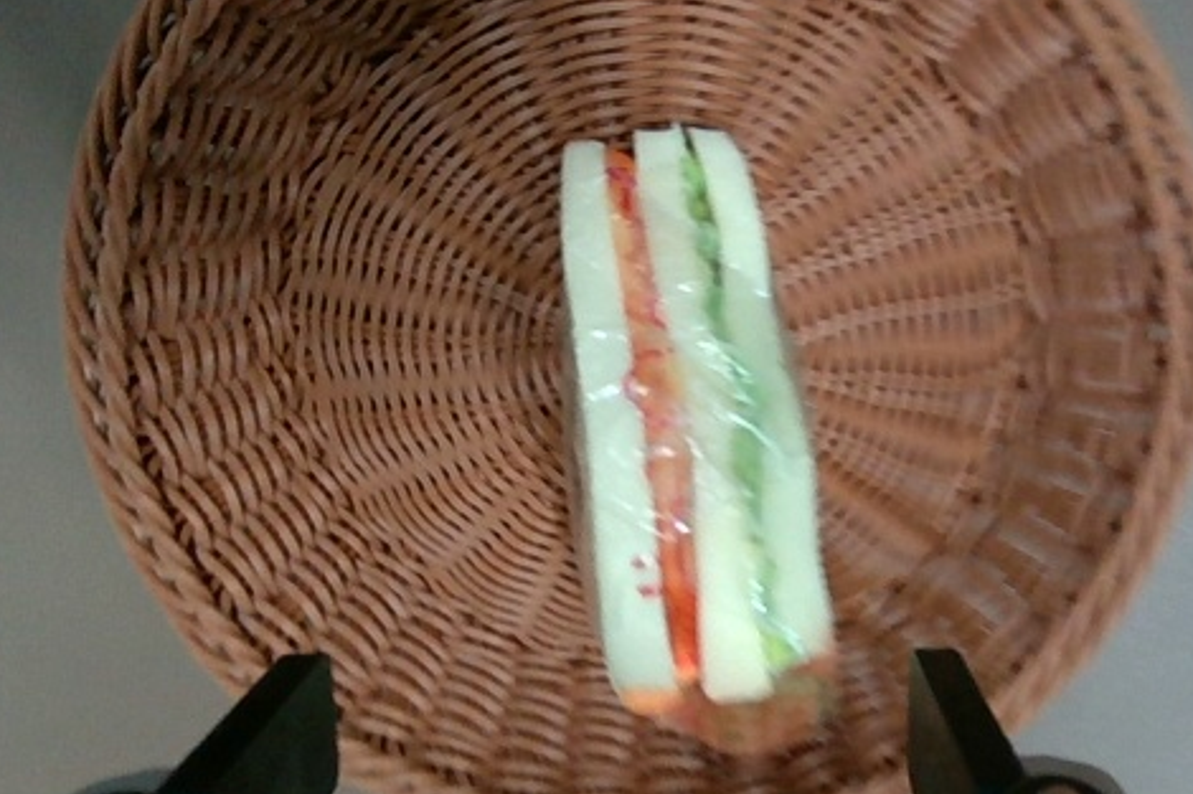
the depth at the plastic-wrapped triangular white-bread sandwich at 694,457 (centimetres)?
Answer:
~20.7 centimetres.
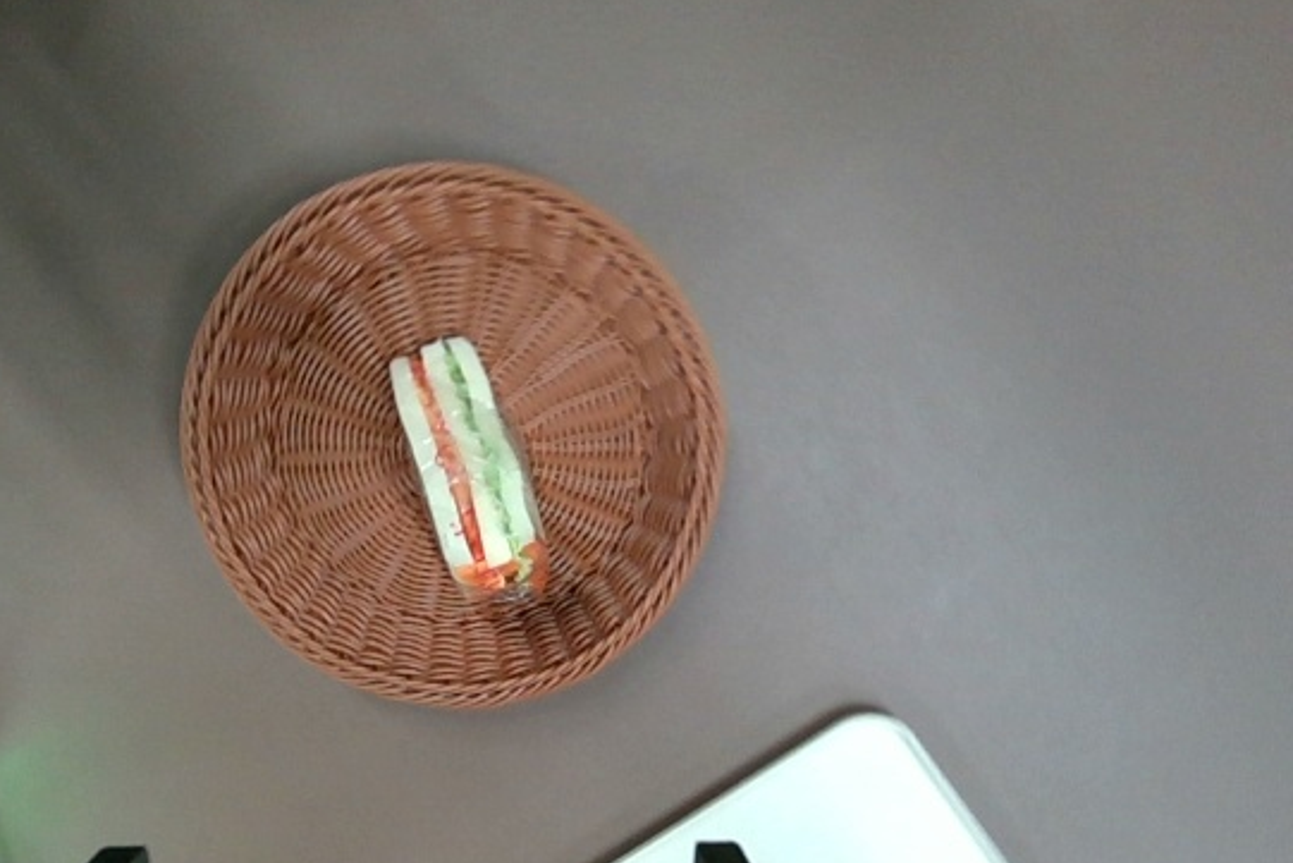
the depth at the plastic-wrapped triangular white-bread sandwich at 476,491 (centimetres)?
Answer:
~45.5 centimetres.
